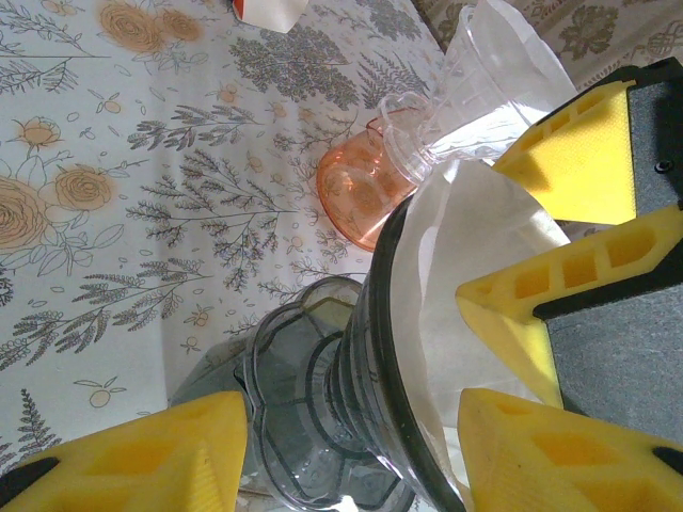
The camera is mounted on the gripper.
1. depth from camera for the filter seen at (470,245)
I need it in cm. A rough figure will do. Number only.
14
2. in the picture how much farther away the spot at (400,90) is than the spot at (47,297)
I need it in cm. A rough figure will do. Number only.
30
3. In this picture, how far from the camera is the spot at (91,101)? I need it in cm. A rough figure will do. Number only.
26
